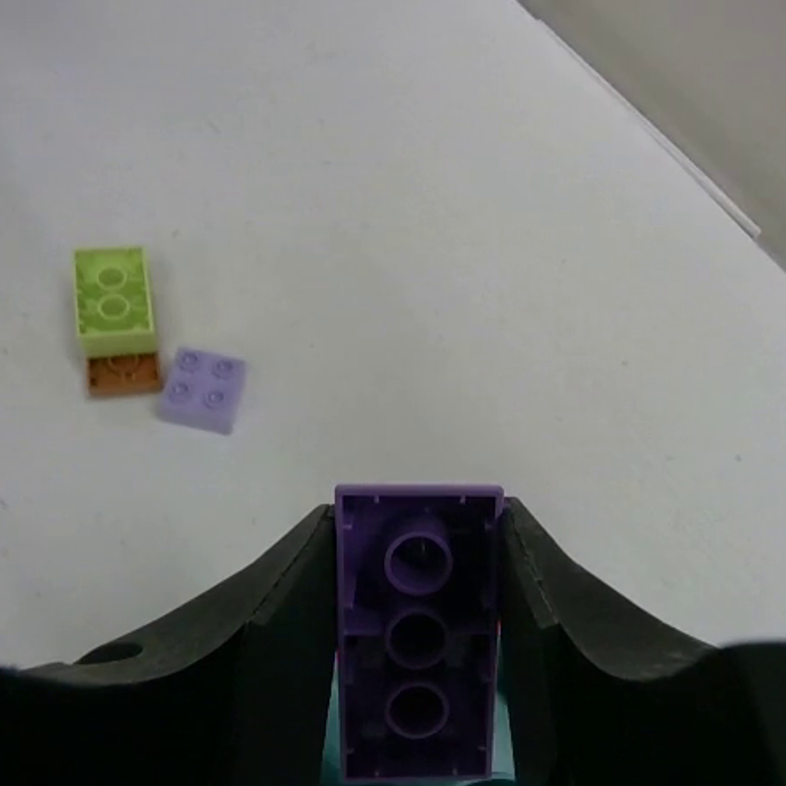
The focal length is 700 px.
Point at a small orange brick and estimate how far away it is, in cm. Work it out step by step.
Position in the image: (122, 374)
Opposite edges: (89, 379), (159, 372)
Apparent size = √((159 − 89)² + (379 − 372)²) = 70 px
Physical size ≈ 3.1 cm
Depth = focal length × physical size ÷ apparent size = 700 × 3.1 ÷ 70 = 31.0 cm
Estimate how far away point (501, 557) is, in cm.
12.9
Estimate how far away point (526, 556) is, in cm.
10.9
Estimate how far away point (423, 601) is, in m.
0.140
